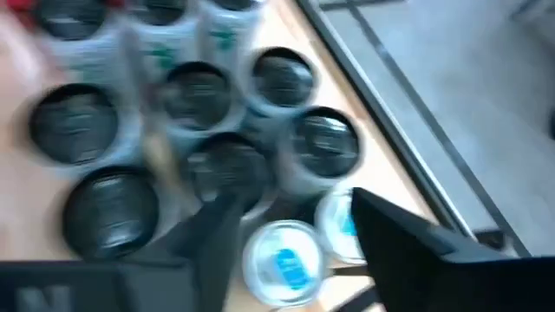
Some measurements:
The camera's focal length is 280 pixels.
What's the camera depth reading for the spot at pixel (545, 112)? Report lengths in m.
In this image, the depth of the spot at pixel (545, 112) is roughly 1.92 m.
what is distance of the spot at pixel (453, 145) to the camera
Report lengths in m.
Along the camera's viewing axis, the spot at pixel (453, 145) is 1.64 m out.
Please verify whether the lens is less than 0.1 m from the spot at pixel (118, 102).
no
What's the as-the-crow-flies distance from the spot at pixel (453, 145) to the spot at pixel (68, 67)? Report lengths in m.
Between the spot at pixel (453, 145) and the spot at pixel (68, 67), the distance is 1.87 m.
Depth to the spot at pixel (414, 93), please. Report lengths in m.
The spot at pixel (414, 93) is at a depth of 1.74 m.
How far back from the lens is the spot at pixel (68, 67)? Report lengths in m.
From where the picture was taken, the spot at pixel (68, 67) is about 0.20 m away.
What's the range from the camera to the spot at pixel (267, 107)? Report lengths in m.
The camera is separated from the spot at pixel (267, 107) by 0.19 m.
